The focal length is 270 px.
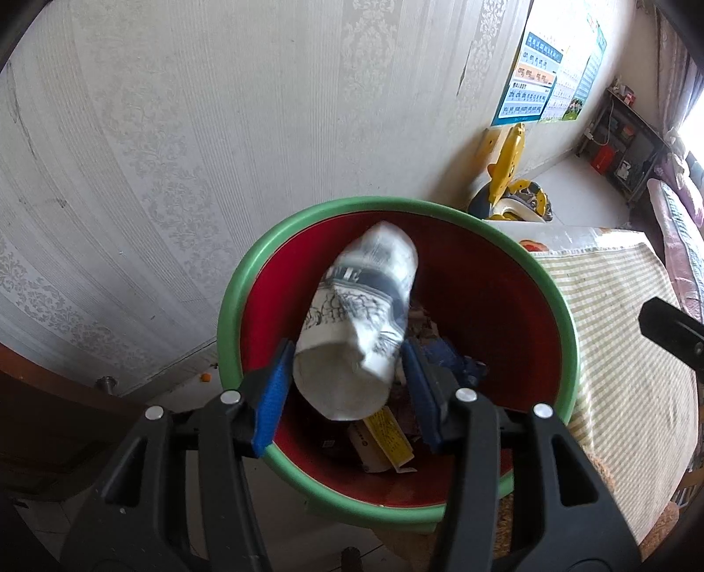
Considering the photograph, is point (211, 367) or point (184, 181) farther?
point (211, 367)

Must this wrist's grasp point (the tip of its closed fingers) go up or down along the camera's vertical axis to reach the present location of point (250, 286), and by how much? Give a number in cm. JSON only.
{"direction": "up", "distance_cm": 2.9}

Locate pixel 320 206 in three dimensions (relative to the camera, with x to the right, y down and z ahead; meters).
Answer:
(-0.024, -0.056, 0.208)

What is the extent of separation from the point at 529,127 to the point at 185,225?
999 mm

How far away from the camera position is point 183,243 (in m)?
0.304

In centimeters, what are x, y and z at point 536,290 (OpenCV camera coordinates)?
(14.9, 1.0, 17.9)

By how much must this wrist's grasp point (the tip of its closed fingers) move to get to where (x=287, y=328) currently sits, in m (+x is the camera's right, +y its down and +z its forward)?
(-0.057, 0.012, 0.111)

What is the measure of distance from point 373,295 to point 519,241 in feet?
0.736

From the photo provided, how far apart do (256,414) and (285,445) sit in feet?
0.294

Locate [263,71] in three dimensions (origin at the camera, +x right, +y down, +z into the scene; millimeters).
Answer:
(-86, -204, 199)

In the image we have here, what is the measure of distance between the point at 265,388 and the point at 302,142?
305mm

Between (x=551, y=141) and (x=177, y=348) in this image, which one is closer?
(x=177, y=348)

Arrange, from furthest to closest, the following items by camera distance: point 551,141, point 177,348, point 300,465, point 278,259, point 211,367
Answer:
point 551,141
point 211,367
point 177,348
point 278,259
point 300,465

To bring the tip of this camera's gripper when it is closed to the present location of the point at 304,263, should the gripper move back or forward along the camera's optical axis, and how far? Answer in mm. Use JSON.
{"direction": "forward", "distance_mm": 93}

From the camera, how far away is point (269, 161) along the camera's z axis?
11.71 inches

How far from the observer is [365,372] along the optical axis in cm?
9.3

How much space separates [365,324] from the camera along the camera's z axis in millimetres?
98

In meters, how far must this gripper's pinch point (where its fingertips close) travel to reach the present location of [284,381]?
0.043

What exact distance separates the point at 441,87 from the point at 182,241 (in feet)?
1.493

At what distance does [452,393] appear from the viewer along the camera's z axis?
0.076 m

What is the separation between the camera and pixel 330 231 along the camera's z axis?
223mm

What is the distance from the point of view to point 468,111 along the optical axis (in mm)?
437

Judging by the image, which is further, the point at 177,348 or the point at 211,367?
the point at 211,367

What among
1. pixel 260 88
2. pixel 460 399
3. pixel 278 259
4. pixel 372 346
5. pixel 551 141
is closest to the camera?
pixel 460 399

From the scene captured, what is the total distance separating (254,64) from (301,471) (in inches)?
12.58

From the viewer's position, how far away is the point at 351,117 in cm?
31.4

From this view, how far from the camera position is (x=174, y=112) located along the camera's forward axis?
177mm
